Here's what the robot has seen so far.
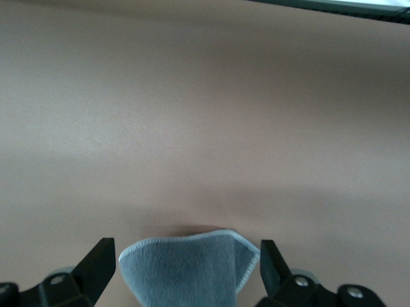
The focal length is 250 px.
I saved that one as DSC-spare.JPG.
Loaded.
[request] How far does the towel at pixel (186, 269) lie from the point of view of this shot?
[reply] Approximately 21.3 centimeters.
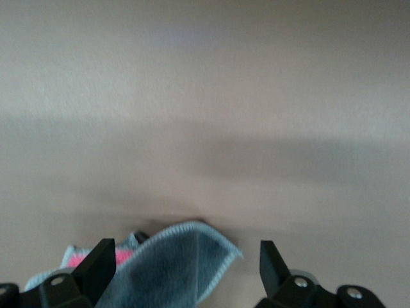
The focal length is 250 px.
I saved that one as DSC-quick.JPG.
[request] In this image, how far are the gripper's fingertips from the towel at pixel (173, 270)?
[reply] 2.9 centimeters, roughly.
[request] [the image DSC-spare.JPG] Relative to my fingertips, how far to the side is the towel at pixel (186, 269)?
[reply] Around 0.6 centimeters to the left.
